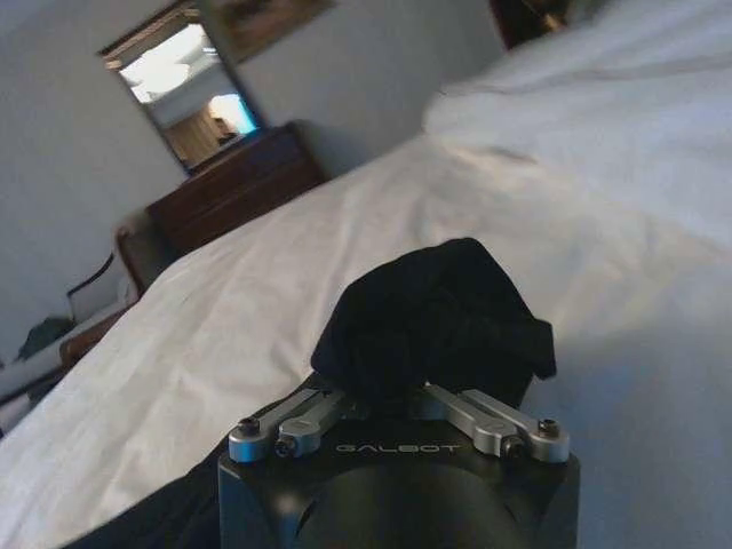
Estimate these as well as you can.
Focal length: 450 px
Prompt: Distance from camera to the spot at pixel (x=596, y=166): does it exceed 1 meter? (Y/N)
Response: N

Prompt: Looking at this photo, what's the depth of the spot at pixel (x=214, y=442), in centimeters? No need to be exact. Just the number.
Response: 44

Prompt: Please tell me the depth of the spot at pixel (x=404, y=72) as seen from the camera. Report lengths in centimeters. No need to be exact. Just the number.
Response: 317

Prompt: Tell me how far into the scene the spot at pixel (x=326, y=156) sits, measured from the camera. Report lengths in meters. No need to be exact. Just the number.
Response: 3.35

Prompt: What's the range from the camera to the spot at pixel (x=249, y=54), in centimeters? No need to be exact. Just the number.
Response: 308

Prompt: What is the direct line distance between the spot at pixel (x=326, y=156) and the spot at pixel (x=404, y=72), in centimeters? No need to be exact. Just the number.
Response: 81

